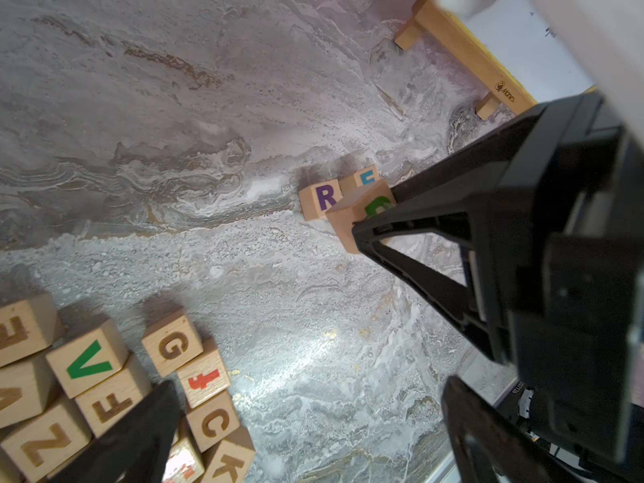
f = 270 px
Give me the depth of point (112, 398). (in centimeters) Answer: 16.7 cm.
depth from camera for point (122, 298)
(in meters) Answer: 0.195 m.
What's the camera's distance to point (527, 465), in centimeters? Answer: 6.3 cm.
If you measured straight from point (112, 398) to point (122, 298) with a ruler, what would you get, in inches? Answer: 2.5 in.
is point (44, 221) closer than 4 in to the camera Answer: No.
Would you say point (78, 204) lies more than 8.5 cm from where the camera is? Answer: Yes.
